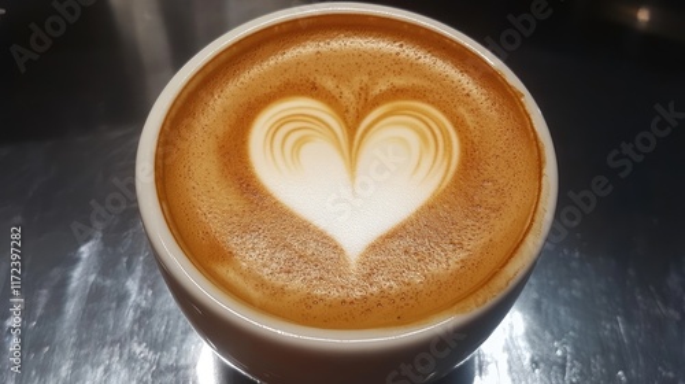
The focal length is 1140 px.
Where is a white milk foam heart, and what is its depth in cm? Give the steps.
Location: (354, 163)
Opposite edges: (252, 161), (455, 169)
Apparent size = √((455 - 252)² + (169 - 161)²) = 203 px
Real size ≈ 4.6 cm
Distance from the camera = focal length · real size / apparent size = 1140 · 4.6 / 203 = 25.8 cm
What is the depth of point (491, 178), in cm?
25.5
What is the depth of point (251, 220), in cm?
24.7
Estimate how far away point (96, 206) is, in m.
0.328
